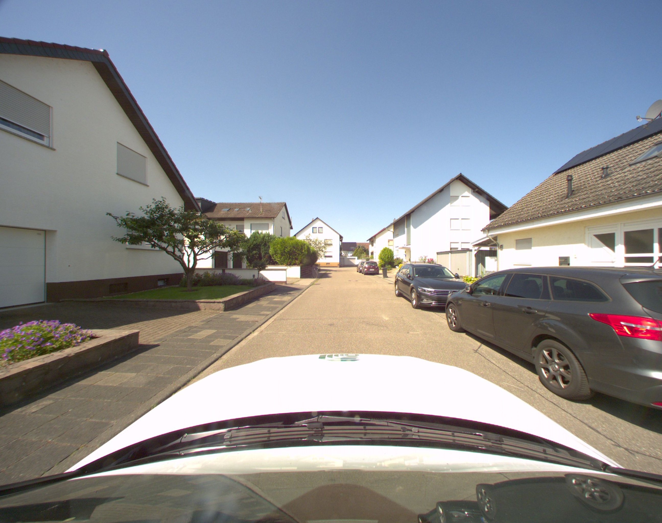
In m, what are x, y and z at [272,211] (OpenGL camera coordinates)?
(-8.94, 6.85, -35.00)

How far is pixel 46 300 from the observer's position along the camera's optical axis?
744 cm

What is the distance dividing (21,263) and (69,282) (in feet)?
3.69

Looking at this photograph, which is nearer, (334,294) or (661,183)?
(661,183)

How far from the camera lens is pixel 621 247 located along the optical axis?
9.20 meters

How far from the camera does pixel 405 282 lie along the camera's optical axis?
9.42 meters

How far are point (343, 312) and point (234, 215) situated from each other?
30610 mm

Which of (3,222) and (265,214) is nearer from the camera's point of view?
(3,222)

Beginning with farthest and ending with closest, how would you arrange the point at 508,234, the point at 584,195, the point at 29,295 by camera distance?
the point at 508,234 > the point at 584,195 > the point at 29,295

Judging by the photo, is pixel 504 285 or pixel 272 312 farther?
pixel 272 312

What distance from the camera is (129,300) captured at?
24.5ft

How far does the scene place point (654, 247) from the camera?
283 inches

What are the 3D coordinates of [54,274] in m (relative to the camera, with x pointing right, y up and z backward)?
(-8.56, -0.44, -7.53)

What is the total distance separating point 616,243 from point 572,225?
1648 mm

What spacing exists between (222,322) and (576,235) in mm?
12699

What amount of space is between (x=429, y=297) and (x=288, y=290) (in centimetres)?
738

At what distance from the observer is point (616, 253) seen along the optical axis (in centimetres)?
820

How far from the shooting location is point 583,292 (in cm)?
294

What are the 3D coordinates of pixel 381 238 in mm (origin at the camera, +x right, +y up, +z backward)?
(10636, 4947, -56967)

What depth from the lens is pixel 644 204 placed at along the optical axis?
688 centimetres

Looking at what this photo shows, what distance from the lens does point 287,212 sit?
40365 mm

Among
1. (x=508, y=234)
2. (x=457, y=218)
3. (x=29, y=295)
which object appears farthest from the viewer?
(x=457, y=218)

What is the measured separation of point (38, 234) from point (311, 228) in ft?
165
